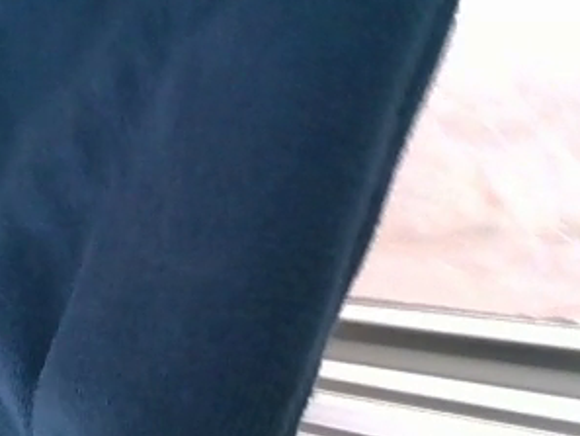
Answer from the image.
Q1. Who's closer to the camera, the point at (411, 331) or the point at (229, 343)? Answer in a sentence.
A1. The nearer one is the point at (229, 343).

Q2. Which is nearer in depth, the point at (293, 292) or the point at (416, 47)? Answer in a sentence.
A2. That's the point at (293, 292).

Q3. Tell me the distance from the viewpoint to the point at (364, 300). Answer in a sentence.
A3. The point at (364, 300) sits about 9in away.

